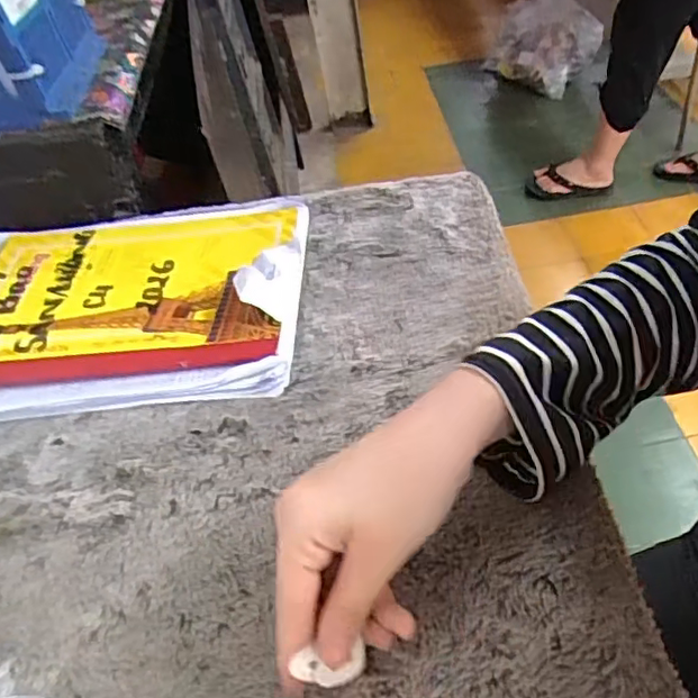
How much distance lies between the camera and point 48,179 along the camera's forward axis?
0.595 metres

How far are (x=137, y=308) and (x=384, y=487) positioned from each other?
0.296 m

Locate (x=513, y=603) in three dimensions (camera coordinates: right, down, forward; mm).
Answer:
(81, 125, 315)

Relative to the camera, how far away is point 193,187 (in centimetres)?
92.8

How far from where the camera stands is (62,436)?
17.80 inches

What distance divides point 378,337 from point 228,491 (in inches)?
5.81

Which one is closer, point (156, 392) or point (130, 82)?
point (156, 392)

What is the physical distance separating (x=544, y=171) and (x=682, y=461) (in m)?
0.955

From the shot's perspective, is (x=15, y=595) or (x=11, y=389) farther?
(x=11, y=389)

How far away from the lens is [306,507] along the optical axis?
0.289 metres

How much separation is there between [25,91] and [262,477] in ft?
1.268

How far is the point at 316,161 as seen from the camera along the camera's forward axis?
2127 millimetres

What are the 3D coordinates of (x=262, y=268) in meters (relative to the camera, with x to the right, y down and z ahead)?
(-0.062, -0.061, 0.515)

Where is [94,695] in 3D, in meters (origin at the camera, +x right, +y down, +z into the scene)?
(-0.118, 0.164, 0.331)

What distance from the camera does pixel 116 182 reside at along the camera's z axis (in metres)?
0.599

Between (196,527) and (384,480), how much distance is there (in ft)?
0.478

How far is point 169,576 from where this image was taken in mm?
368

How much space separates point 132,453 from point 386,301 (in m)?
0.200

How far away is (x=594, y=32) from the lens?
2.205 metres

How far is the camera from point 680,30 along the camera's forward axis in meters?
1.480

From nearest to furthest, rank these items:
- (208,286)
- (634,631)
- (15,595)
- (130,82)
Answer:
(634,631)
(15,595)
(208,286)
(130,82)

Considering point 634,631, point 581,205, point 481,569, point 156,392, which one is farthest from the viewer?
point 581,205
